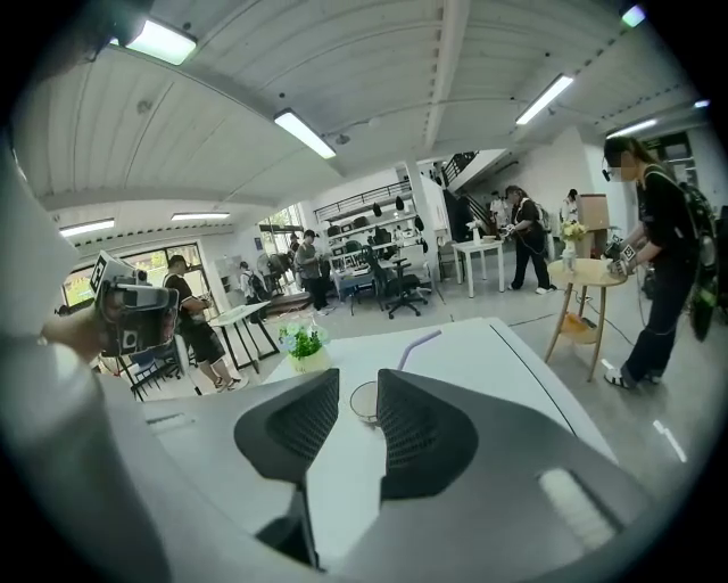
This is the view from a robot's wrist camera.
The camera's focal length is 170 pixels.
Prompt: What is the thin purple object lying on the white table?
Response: It appears to be a bent drinking straw.

Prompt: What is the Euclidean distance between the spot at (364,403) and point (404,311) (feet)? Round it.
Response: 8 feet.

Prompt: Find the distance between the spot at (364,403) and the camera. I need it in feet. Round it.
Response: 1 foot.

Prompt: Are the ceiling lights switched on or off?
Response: Switched on.

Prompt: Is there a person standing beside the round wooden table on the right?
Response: Yes, a person in dark clothing is standing beside the round wooden table.

Prompt: What is the depth value of point (304,181) (feet)? Round it.
Response: 11 feet.

Prompt: Tell me if point (437,262) is nearer to the camera than 4.5 feet.
Response: No.

